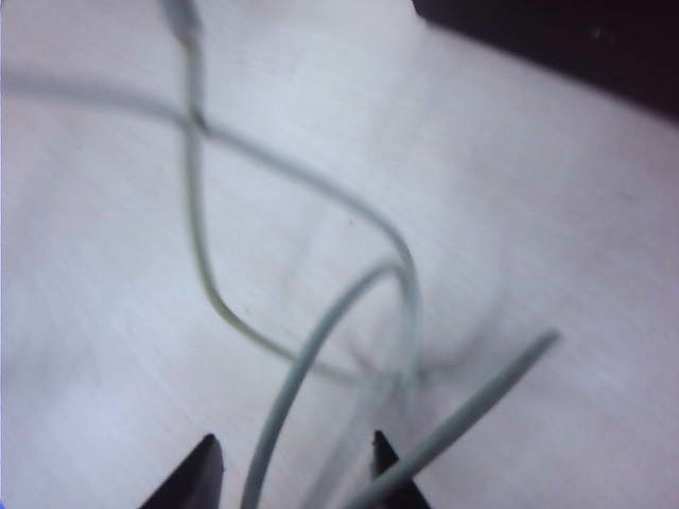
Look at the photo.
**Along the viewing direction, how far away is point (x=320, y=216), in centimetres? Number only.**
20.4

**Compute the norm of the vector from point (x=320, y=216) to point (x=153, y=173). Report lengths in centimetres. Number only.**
10.5

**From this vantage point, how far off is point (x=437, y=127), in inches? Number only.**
7.4

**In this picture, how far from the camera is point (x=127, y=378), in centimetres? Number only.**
23.7

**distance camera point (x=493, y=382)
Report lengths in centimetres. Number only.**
16.4

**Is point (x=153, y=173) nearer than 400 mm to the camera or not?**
Yes

